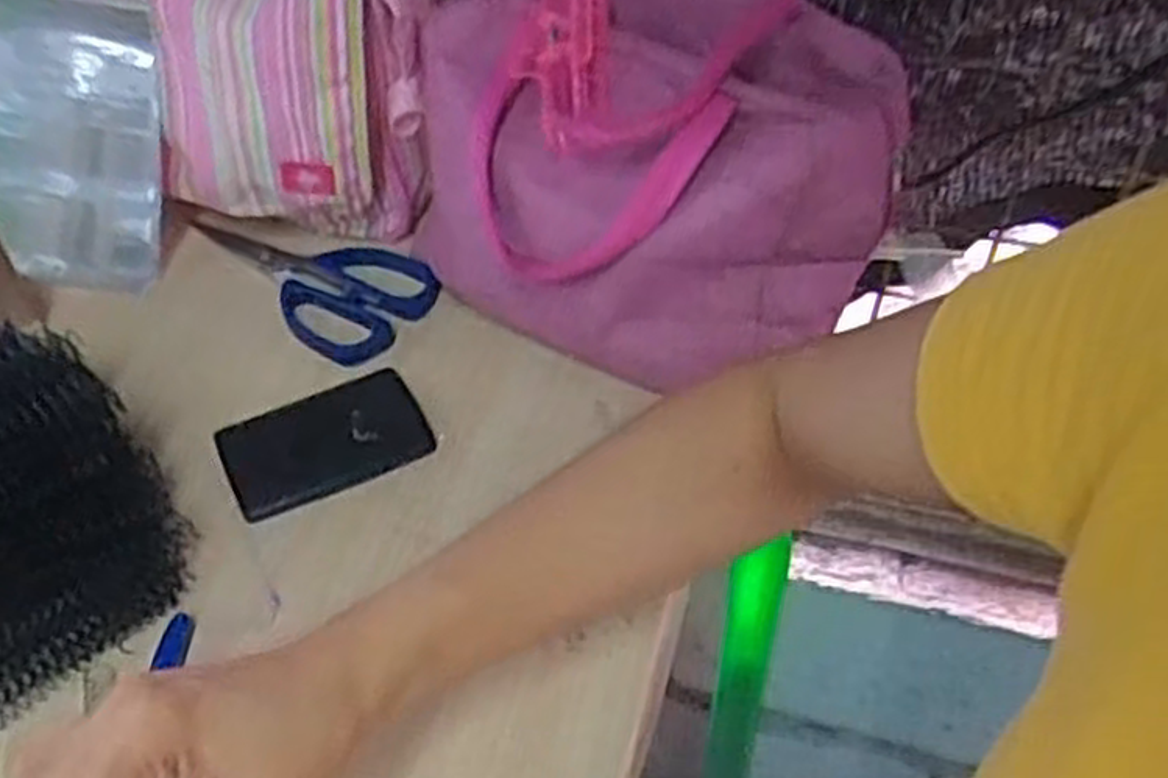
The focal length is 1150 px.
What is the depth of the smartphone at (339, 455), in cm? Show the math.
Opposite edges: (226, 481), (421, 408)
Actual size across the line of sight ≈ 10.5 cm
Size in pixels = √((421 − 226)² + (481 − 408)²) = 208 px
Depth = focal length × actual size / size in pixels = 1150 × 10.5 / 208 = 58.1 cm
